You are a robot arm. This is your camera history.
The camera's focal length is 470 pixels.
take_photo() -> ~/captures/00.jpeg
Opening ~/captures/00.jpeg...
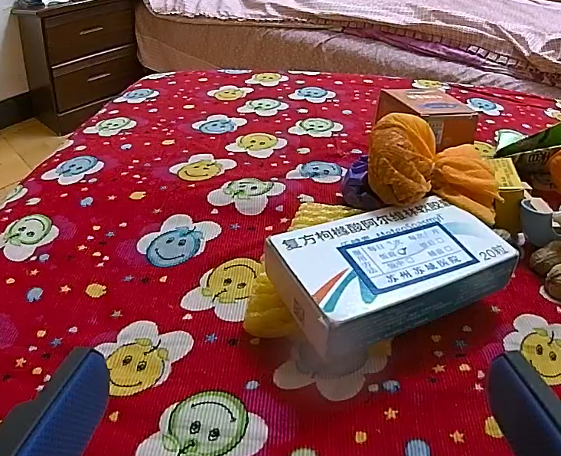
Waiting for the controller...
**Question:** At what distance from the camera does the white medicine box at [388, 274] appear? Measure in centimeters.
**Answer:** 16.0 cm

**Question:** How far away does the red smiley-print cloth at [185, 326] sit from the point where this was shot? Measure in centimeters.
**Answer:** 18.4 cm

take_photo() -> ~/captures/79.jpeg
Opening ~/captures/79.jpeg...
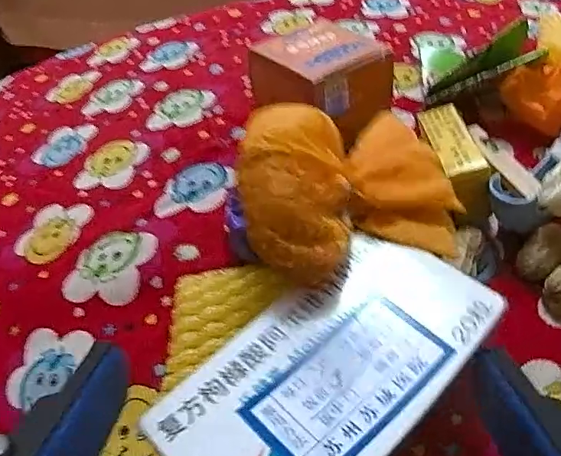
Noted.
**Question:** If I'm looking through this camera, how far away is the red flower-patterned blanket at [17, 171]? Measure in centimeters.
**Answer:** 24.5 cm

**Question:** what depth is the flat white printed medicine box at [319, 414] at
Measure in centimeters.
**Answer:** 10.2 cm

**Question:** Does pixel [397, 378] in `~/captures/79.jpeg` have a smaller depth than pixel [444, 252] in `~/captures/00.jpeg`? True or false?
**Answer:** True

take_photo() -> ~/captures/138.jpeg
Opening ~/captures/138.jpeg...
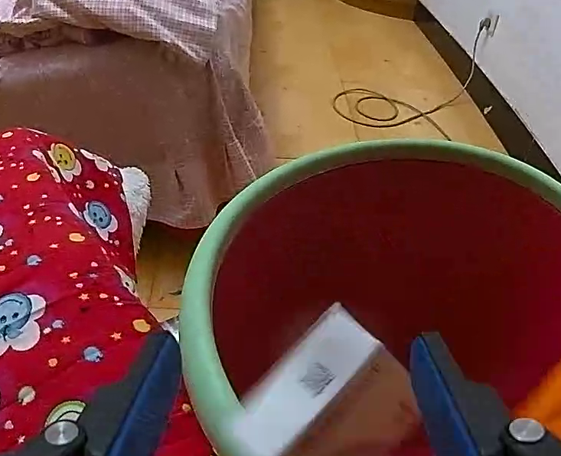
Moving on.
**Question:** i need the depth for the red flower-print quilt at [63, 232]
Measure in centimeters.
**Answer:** 25.1 cm

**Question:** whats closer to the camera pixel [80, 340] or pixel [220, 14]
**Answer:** Pixel [80, 340]

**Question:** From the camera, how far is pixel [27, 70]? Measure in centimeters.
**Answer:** 69.0 cm

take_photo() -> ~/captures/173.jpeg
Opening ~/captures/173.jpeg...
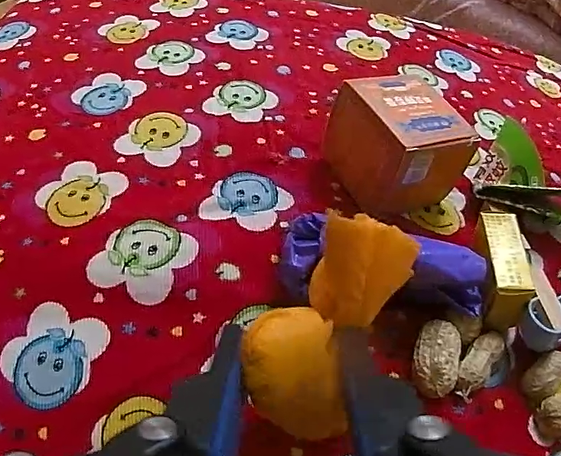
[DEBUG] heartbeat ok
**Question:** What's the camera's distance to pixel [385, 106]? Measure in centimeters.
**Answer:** 18.6 cm

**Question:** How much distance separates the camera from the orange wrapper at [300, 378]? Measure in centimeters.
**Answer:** 10.6 cm

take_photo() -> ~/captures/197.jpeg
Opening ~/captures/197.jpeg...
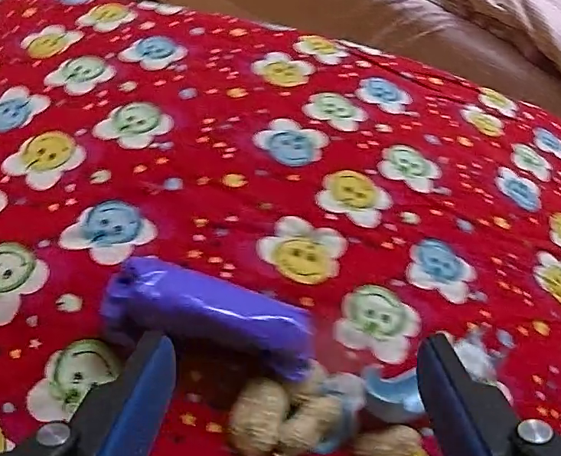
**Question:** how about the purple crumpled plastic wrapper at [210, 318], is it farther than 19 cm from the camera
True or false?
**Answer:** False

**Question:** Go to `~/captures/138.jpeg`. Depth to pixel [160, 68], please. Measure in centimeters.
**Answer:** 70.9 cm

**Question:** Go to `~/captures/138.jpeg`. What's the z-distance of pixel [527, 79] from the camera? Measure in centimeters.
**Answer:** 124.4 cm

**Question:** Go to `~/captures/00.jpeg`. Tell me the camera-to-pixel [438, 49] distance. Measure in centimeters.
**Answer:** 101.0 cm

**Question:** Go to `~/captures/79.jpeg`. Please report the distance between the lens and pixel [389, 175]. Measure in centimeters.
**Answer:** 13.7 cm

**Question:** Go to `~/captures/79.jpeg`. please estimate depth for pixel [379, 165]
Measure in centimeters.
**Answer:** 13.8 cm

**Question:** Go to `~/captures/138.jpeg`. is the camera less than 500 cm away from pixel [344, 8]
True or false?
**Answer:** True

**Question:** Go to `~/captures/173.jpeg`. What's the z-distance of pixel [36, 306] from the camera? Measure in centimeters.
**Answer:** 15.5 cm

